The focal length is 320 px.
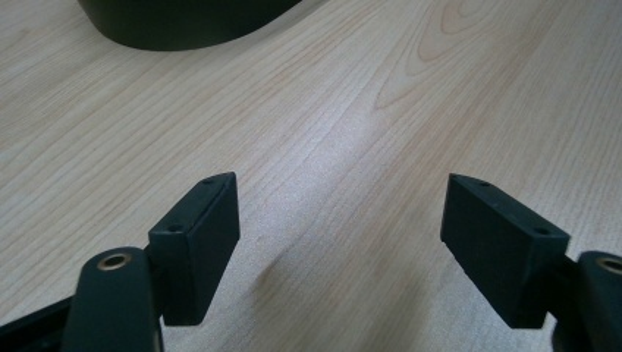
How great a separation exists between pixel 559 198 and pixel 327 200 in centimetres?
9.4

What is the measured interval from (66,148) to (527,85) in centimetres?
23.1

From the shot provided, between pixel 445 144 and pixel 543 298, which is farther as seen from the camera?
pixel 445 144

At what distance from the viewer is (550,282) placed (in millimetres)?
65

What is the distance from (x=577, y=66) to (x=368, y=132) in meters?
0.121

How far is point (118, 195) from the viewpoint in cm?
13.7

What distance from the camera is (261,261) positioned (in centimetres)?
12.0

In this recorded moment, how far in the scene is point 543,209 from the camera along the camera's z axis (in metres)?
0.126

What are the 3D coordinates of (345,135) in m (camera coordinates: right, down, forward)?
(0.016, -0.019, 0.150)

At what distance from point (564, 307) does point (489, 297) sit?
17mm

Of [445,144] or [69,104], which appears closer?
[445,144]

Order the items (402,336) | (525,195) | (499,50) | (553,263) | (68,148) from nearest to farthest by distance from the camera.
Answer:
(553,263), (402,336), (525,195), (68,148), (499,50)

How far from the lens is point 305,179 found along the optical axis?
13.8cm

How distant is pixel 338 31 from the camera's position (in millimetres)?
194

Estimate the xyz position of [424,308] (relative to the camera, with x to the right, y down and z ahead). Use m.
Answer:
(0.039, 0.045, 0.109)

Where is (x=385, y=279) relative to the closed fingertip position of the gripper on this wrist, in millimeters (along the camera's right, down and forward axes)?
(17, 30, 1)

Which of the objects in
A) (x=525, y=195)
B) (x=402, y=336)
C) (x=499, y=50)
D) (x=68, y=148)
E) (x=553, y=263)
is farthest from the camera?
(x=499, y=50)

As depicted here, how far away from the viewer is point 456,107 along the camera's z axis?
0.156 m

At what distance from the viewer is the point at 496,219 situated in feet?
0.242

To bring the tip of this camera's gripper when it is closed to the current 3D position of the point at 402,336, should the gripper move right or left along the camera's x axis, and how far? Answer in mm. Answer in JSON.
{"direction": "right", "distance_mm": 21}

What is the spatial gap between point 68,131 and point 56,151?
0.013 meters

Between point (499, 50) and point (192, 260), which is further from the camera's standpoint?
point (499, 50)

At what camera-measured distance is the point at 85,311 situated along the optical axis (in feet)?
0.168

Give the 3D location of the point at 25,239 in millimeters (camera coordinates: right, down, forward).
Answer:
(-115, 26, 127)

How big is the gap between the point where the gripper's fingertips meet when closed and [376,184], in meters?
0.029

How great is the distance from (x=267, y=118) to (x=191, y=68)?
0.061 metres

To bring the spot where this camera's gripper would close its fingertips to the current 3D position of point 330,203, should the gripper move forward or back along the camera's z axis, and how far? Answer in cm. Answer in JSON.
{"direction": "forward", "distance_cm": 1.8}
